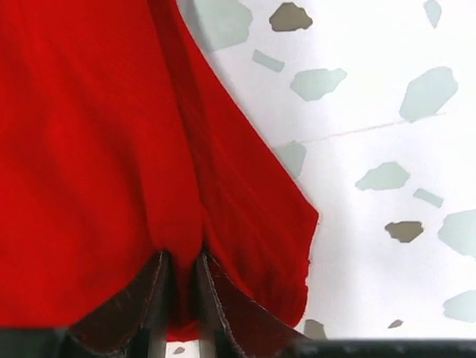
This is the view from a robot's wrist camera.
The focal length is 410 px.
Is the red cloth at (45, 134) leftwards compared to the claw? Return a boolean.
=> true
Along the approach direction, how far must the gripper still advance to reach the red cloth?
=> ~2.9 centimeters
